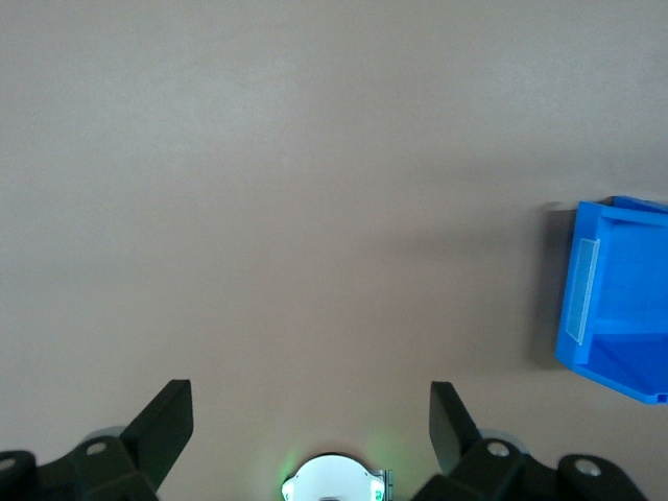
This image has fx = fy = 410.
Are the camera and the blue bin separated by more than 100 cm? no
What's the depth of the point at (x=508, y=253) in this frame? about 60.4 cm
Compute the depth of the point at (x=57, y=289) in camera coordinates. about 65.7 cm
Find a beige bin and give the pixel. not in view
